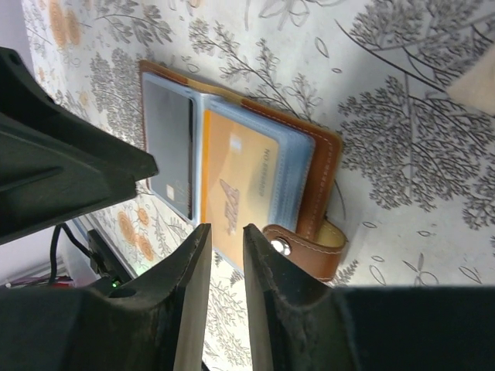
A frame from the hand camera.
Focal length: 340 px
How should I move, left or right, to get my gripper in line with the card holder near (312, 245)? right
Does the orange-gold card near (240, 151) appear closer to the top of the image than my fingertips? yes
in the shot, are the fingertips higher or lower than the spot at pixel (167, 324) higher
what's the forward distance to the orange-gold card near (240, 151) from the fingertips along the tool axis 42 millimetres
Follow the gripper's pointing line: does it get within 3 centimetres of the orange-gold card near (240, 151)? yes
